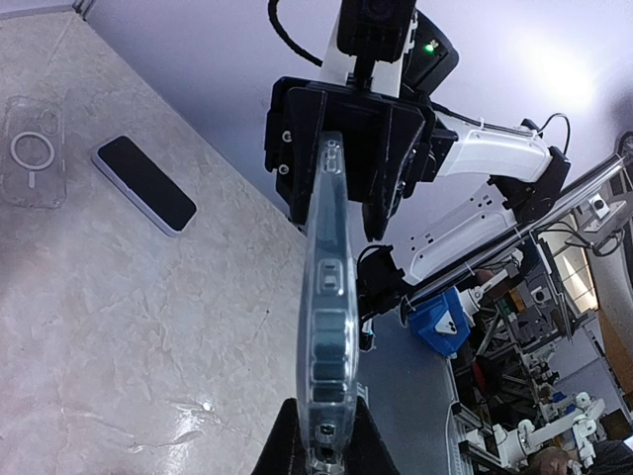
tool-frame move to the phone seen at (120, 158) (centimeters; use signs: + is left and down and forward):
+24, -1, +32
